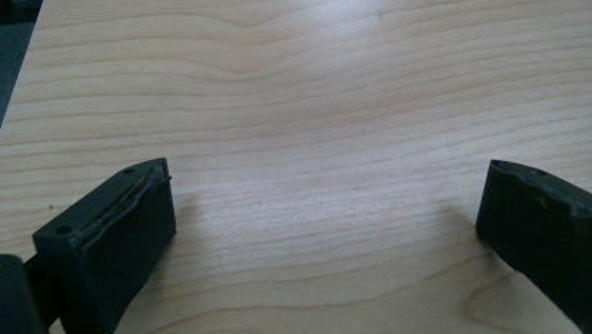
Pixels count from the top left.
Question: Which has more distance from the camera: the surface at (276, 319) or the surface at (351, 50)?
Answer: the surface at (351, 50)

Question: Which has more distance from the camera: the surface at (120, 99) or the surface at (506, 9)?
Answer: the surface at (506, 9)

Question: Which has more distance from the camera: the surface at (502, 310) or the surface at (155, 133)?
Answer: the surface at (155, 133)

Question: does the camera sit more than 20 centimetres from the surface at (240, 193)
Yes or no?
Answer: no

